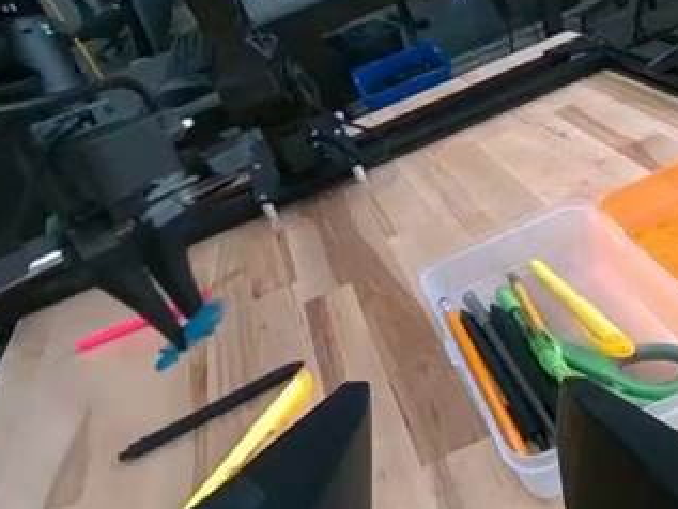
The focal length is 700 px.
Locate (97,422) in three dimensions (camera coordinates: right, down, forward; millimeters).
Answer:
(-189, 133, 556)

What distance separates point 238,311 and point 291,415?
0.562 ft

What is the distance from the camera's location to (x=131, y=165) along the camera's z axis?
14.72 inches

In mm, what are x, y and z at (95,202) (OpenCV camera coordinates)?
(-131, -28, 389)

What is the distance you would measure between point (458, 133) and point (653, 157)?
0.246m

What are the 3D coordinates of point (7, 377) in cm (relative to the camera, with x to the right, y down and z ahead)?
(-31.4, 11.8, 68.0)

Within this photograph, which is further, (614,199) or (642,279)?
(614,199)

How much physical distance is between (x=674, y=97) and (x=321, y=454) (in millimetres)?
689

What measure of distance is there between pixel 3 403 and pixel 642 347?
0.545 metres

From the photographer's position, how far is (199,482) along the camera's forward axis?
45.0cm

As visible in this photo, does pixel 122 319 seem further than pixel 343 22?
No

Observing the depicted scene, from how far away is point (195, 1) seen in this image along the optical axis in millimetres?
665

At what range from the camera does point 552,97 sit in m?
0.766

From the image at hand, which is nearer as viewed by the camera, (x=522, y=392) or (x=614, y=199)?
(x=522, y=392)

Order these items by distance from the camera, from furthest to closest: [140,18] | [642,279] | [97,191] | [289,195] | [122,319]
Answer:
[140,18] > [289,195] > [122,319] > [642,279] > [97,191]

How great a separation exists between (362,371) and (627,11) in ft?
11.605

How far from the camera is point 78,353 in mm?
665

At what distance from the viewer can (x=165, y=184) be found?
0.426 metres

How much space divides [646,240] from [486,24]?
11.012 feet

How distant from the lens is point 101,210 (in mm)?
401

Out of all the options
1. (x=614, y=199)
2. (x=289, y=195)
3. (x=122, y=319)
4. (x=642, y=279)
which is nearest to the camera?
(x=642, y=279)

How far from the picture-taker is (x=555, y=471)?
1.038 ft

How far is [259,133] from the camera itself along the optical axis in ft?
2.509
